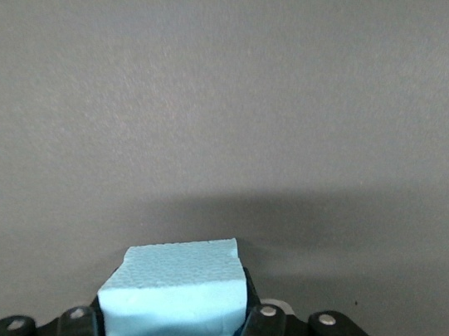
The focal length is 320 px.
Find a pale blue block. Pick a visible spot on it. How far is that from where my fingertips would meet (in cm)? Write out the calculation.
Where the fingertips would meet: at (182, 297), depth ≈ 16.4 cm
Pale blue block: at (173, 303), depth ≈ 11.6 cm
Forward = object depth - fingertip depth = 11.6 - 16.4 = -4.8 cm
Right of the fingertips ≈ 0.0 cm
Down from the fingertips ≈ -1.6 cm
Straight-line distance = √(forward² + right² + down²) = √((-4.8)² + 0.0² + (-1.6)²) = 5.1 cm
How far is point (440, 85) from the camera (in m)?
0.169
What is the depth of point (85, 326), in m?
0.105
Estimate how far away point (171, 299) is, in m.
0.116
